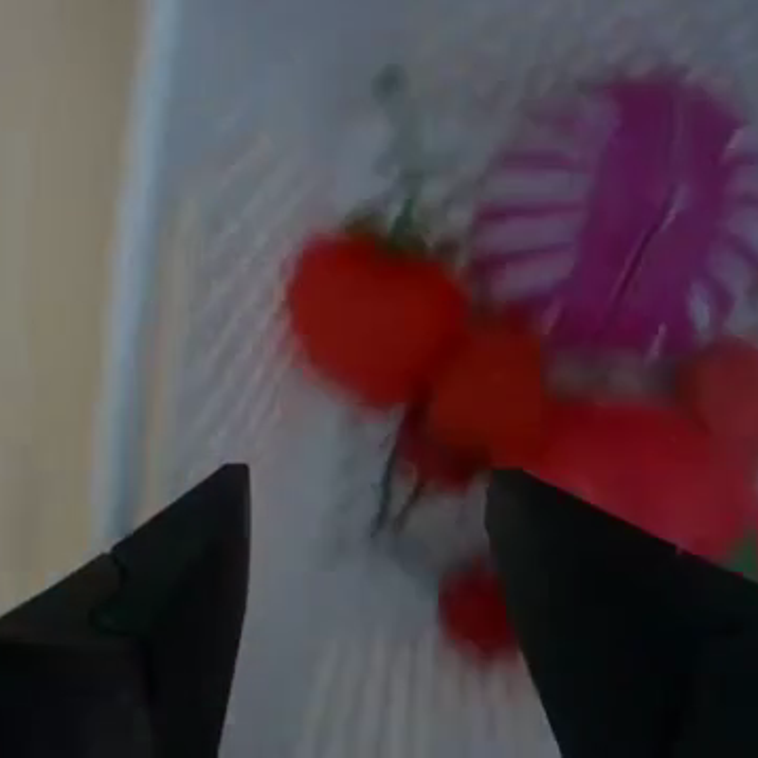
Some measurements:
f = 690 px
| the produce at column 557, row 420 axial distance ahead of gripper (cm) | 2.8 |
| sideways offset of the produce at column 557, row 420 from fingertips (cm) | right by 3.9 |
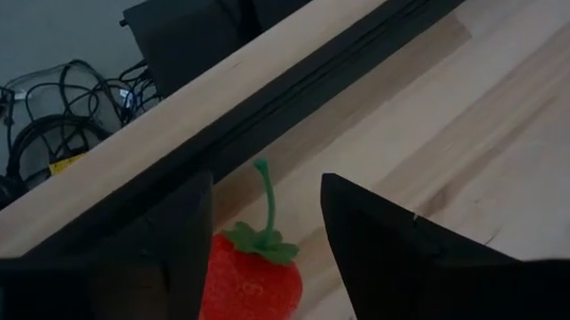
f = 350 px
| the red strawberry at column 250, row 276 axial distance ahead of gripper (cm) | 0.5 |
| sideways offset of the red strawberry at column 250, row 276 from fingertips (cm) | left by 0.5 |
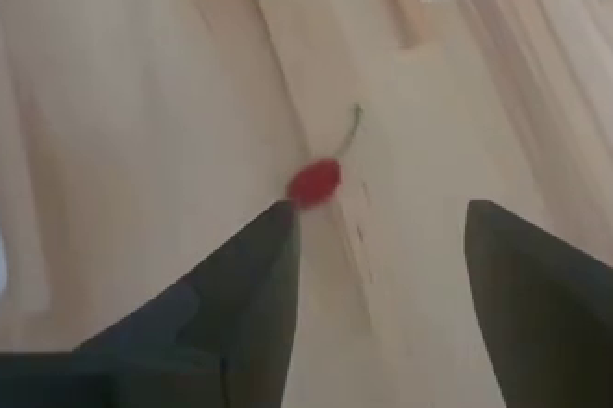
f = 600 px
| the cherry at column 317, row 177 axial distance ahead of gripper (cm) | 18.2 |
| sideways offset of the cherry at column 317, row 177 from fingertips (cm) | left by 1.9 |
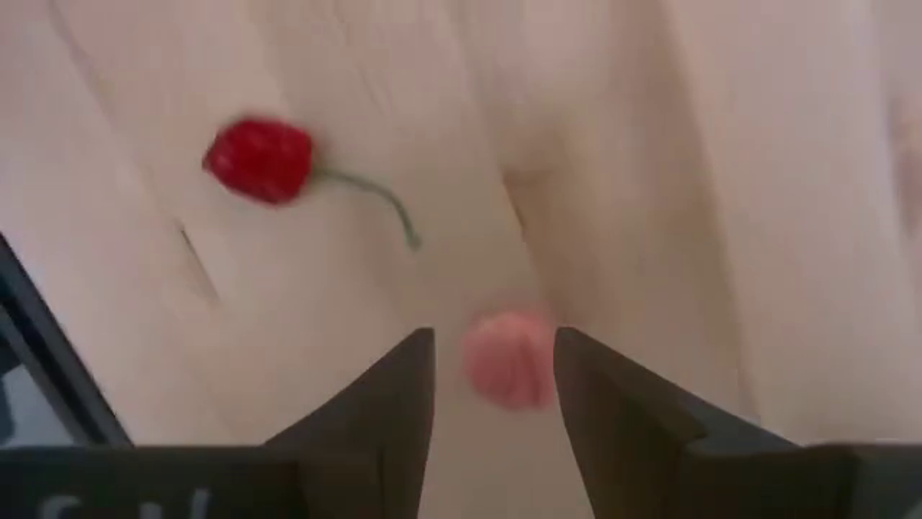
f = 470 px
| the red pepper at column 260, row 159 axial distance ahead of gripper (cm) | 2.6 |
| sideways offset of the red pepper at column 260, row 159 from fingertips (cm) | left by 6.1 |
